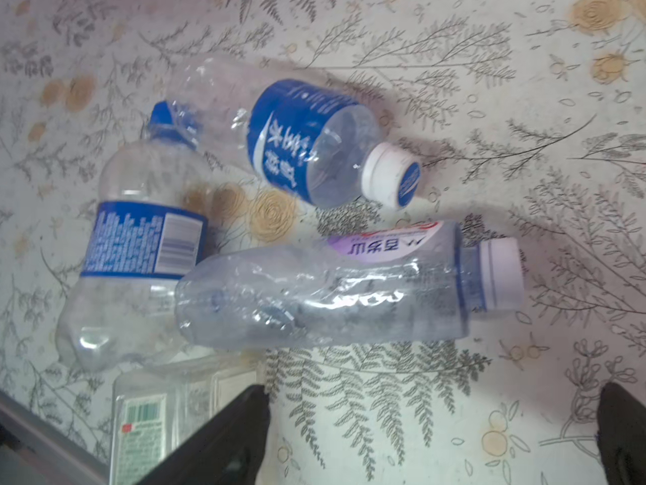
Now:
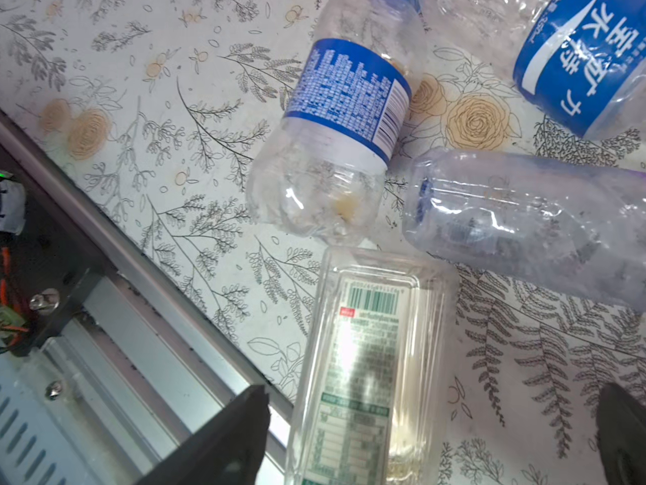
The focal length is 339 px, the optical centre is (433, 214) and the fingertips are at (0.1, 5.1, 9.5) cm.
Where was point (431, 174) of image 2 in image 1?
[185, 289]
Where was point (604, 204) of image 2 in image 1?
[300, 278]
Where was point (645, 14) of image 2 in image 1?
[303, 119]
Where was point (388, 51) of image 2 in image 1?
[161, 189]
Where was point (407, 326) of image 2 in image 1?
[169, 425]
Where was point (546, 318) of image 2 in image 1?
[343, 363]
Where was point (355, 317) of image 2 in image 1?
[132, 430]
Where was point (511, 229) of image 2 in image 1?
[241, 317]
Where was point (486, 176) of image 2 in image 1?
[216, 282]
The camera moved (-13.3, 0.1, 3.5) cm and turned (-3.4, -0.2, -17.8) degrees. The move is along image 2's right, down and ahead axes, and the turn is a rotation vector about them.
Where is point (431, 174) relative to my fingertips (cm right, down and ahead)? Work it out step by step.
In image 1: (185, 289)
Lens distortion: small
With the camera's turn undone = (185, 289) rotated by (3.4, 0.2, 17.8) degrees = (180, 190)
Shift in x = 180 - 431 = -251 px
Pixels from centre = 180 - 433 = -253 px
Depth = (focal length * move right - pixels from centre * move ahead) / shift = (339 * (-13.3) - (-253) * 3.5) / (-251) = (-4508.7 - (-885.5)) / (-251) = -3623.2 / (-251) = 14.4 cm
Right of the camera = (x - centre x) * depth / focal length = (431 - 433) * 14.4 / 339 = -0.1 cm
Down from the camera = (y - centre y) * depth / focal length = (174 - 214) * 14.4 / 339 = -1.7 cm
Offset = (right, down, depth) - fingertips = (-0.1, -1.7, 14.4) - (0.1, 5.1, 9.5) = (-0.2, -6.8, 4.9) cm
Would closing now pinch that exact spot? no
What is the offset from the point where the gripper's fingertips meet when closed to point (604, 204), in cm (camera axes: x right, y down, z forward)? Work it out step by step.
In image 1: (300, 278)
Lens distortion: small
With the camera's turn undone = (300, 278) rotated by (3.4, 0.2, 17.8) degrees = (292, 215)
Shift in x = 292 - 604 = -312 px
Pixels from centre = 292 - 433 = -141 px
Depth = (focal length * move right - pixels from centre * move ahead) / shift = (339 * (-13.3) - (-141) * 3.5) / (-312) = (-4508.7 - (-493.5)) / (-312) = -4015.2 / (-312) = 12.9 cm
Right of the camera = (x - centre x) * depth / focal length = (604 - 433) * 12.9 / 339 = 6.5 cm
Down from the camera = (y - centre y) * depth / focal length = (204 - 214) * 12.9 / 339 = -0.4 cm
Offset = (right, down, depth) - fingertips = (6.5, -0.4, 12.9) - (0.1, 5.1, 9.5) = (6.4, -5.5, 3.4) cm
Would closing now pinch that exact spot? no
